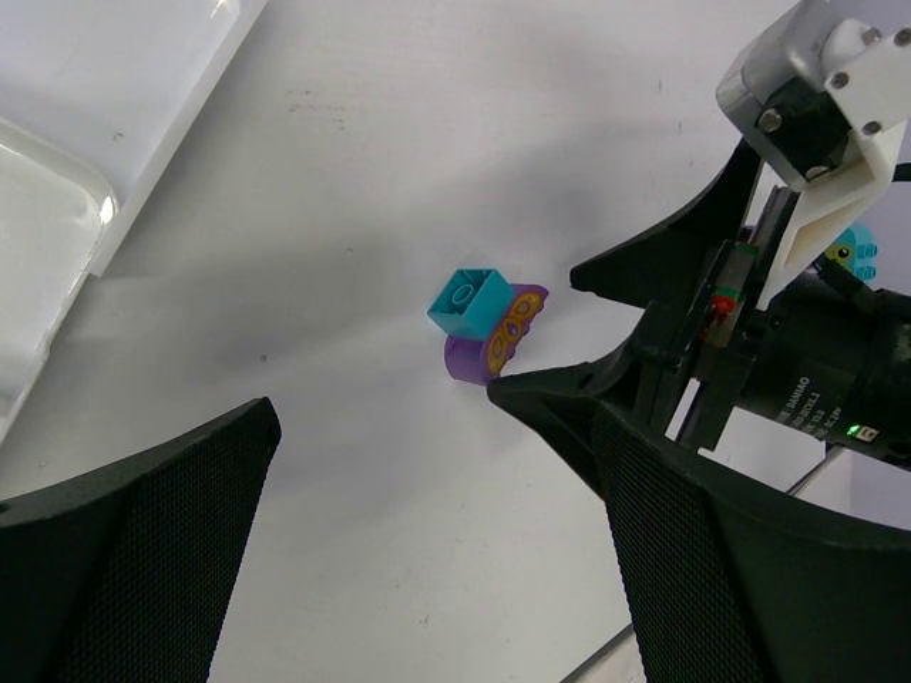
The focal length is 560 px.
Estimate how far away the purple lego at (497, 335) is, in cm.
29.8
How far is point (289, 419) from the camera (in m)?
0.255
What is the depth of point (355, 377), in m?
0.273
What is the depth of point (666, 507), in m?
0.098
